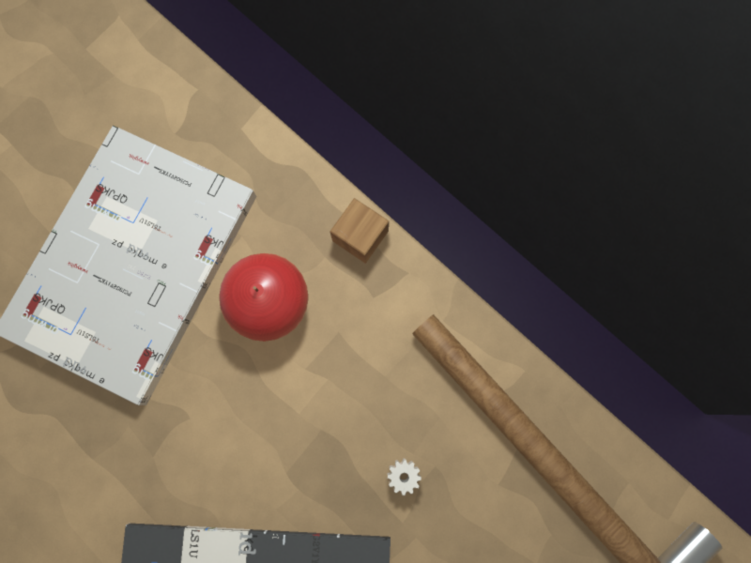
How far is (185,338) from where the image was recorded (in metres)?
0.586

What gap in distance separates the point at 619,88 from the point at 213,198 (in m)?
0.519

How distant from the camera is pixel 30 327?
1.867ft

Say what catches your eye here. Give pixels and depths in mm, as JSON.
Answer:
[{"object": "gear", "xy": [406, 482], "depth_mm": 544}]

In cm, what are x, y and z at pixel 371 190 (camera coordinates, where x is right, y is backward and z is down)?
(-1.0, -158.6, -21.5)

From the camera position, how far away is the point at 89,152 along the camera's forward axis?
24.34 inches

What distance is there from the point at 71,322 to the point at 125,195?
11.8 cm

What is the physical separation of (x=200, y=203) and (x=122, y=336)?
0.131 meters

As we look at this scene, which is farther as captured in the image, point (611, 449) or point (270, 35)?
point (270, 35)

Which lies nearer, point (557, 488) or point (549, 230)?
point (557, 488)

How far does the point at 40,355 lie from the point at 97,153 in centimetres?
18.1

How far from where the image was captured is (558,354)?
1512 millimetres

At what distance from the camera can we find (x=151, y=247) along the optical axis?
58.1 cm

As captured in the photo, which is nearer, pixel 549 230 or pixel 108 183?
pixel 108 183

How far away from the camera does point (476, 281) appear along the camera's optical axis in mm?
1544

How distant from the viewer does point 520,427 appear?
1.792 ft

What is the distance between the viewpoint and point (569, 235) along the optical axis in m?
1.271

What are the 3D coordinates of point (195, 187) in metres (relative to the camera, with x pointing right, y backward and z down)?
(-0.157, -0.591, -0.083)
